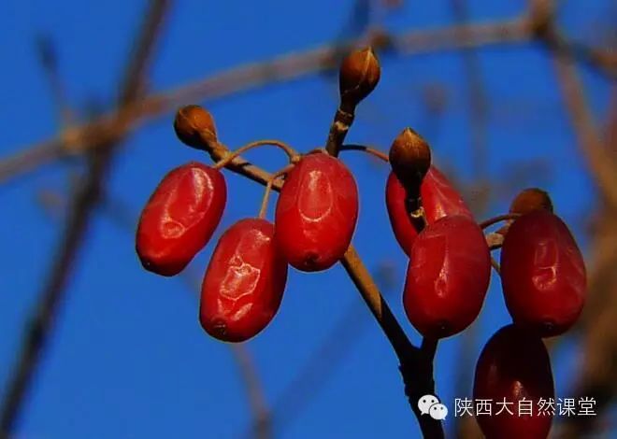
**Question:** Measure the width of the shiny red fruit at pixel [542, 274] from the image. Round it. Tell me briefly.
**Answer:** The shiny red fruit at pixel [542, 274] has a width of 0.01 metres.

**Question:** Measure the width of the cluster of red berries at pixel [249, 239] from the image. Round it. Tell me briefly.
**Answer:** The cluster of red berries at pixel [249, 239] has a width of 0.03 metres.

